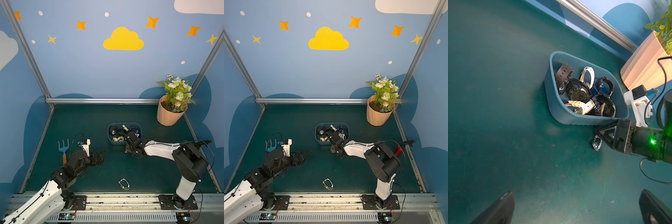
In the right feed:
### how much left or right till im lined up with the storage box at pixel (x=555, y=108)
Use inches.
That's 1.8 in left.

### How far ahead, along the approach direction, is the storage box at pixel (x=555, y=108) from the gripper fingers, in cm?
About 17.4 cm, forward only.

